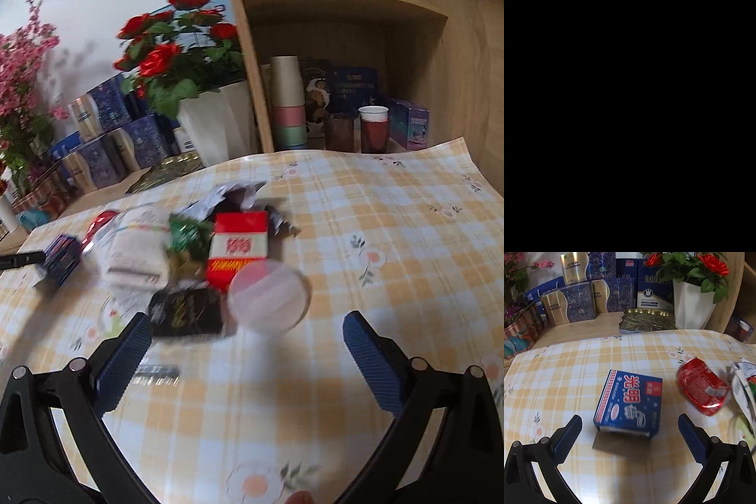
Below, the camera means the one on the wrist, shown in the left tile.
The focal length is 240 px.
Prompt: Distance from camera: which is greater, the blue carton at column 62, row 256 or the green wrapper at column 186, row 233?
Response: Looks like the blue carton.

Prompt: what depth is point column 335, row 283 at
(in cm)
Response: Depth: 21.8 cm.

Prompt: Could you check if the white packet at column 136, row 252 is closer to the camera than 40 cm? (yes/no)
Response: yes

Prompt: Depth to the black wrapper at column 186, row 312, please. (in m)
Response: The black wrapper at column 186, row 312 sits about 0.187 m away.

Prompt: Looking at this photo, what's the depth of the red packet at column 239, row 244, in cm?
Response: 23.5 cm, roughly.

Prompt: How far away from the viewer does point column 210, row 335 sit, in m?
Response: Approximately 0.186 m.

